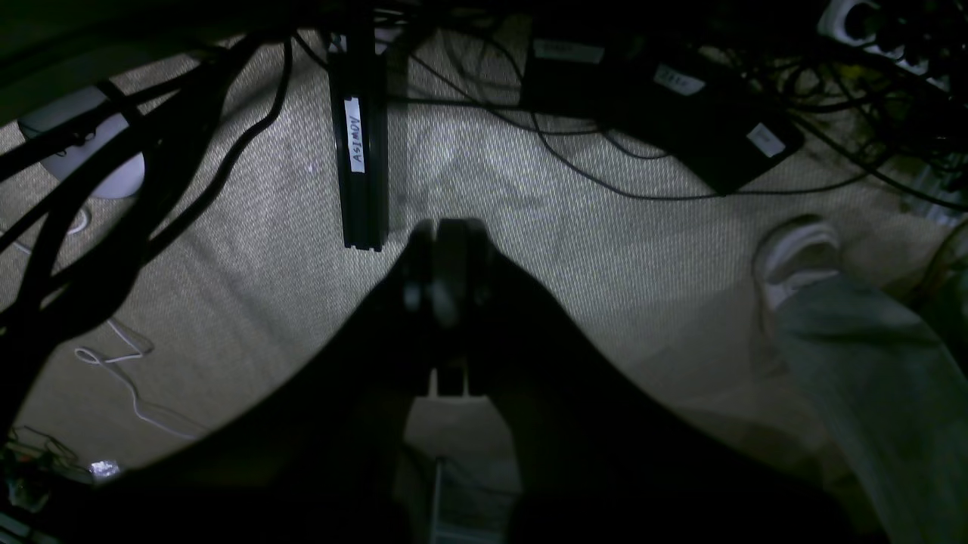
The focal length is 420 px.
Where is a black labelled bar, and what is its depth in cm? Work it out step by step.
Location: (359, 143)
Edge pixels: (334, 130), (387, 130)
Apparent span = 387 − 334 = 53 px
Real span ≈ 6.8 cm
Depth = focal length × real span / apparent span = 420 × 6.8 / 53 = 53.9 cm
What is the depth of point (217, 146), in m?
0.643
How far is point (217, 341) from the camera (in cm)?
92.9
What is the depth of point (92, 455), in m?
1.278
